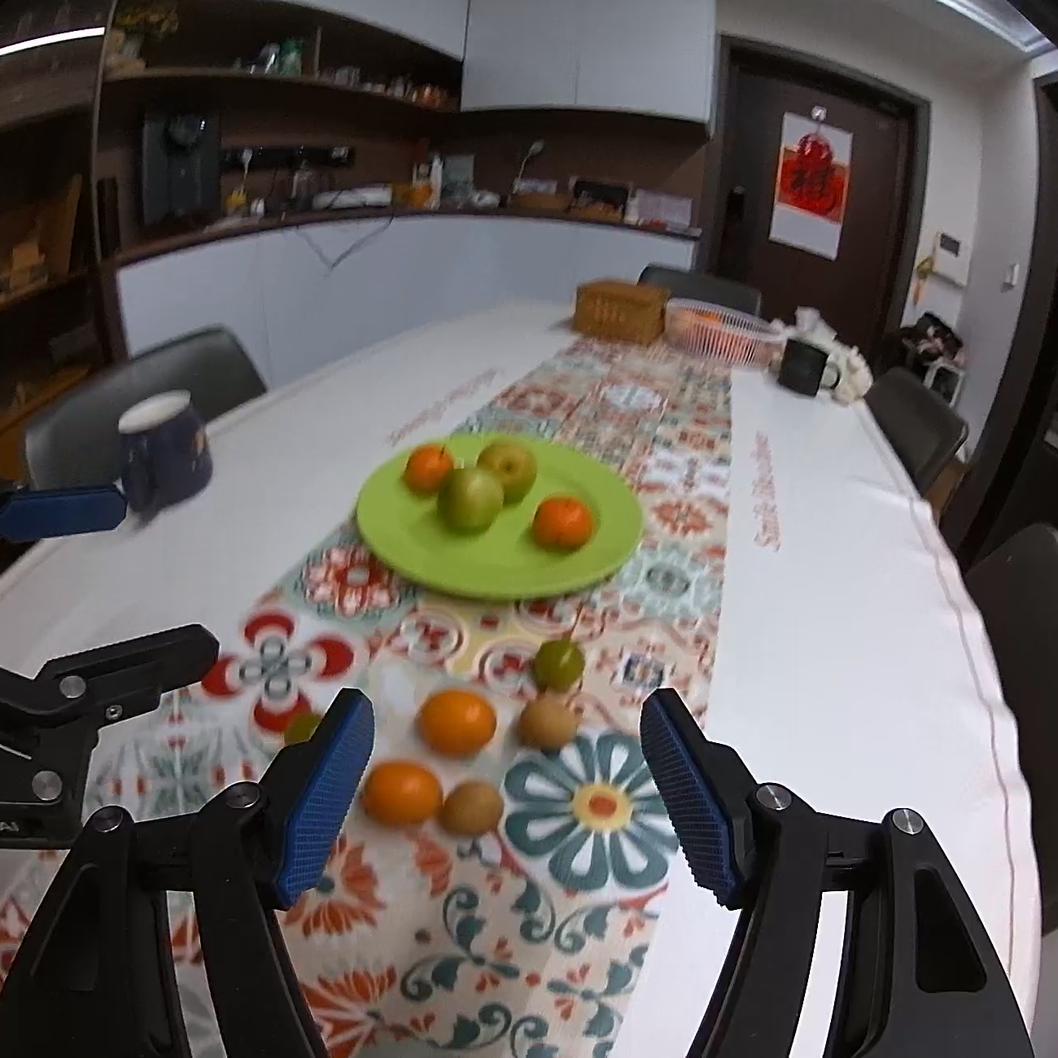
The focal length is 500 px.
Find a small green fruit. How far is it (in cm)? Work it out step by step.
Location: (557, 664)
Endpoints: (550, 640), (567, 692)
Size in pixels = √((567 − 550)² + (692 − 640)²) = 55 px
True size ≈ 2.9 cm
Depth = focal length × true size ÷ size in pixels = 500 × 2.9 ÷ 55 = 26.4 cm
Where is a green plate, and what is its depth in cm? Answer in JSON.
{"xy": [605, 554], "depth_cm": 34.1}
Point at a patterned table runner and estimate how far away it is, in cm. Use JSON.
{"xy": [605, 823], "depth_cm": 21.3}
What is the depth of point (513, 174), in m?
1.812
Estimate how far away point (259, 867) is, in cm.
6.3
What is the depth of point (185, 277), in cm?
79.6
